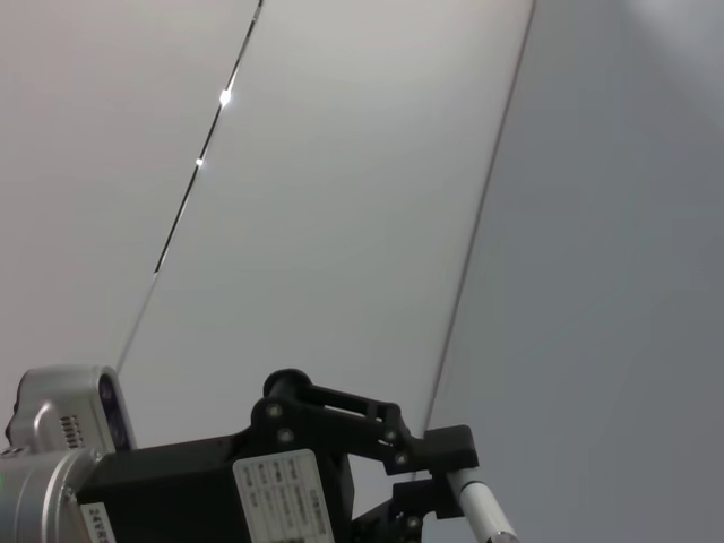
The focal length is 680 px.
By my estimate, the point at <673, 212> is twenty-five inches from the camera.
Looking at the point at <434, 138> and the point at <101, 204>, what sits nearer the lens is the point at <101, 204>.
The direct distance between the point at <101, 204> and the point at <209, 310> works out to six inches.
Looking through the camera, the point at <209, 310> is about twenty-nine inches away.
In this image, the depth of the point at <505, 293> is roughly thirty-one inches.
The camera is separated from the point at <445, 86> by thirty-six inches.
A string stretched from the point at <255, 519> to the point at <445, 86> would measure thirty-one inches.
